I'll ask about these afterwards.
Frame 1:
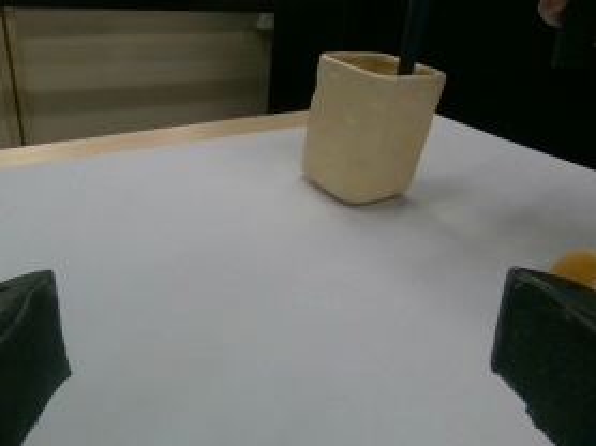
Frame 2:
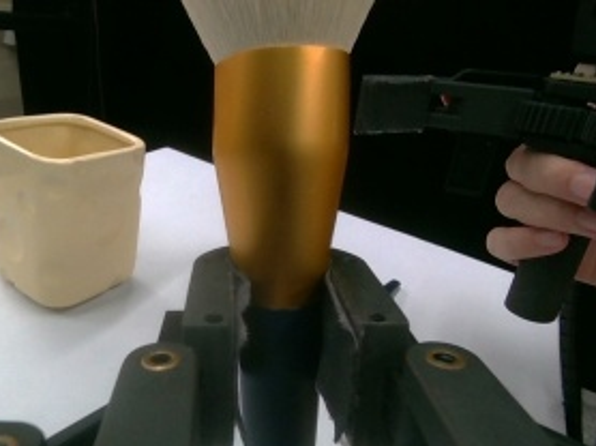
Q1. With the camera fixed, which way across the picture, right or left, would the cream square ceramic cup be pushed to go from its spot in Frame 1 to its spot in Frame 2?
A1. Left

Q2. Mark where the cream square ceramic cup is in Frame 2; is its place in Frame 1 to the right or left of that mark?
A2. Right

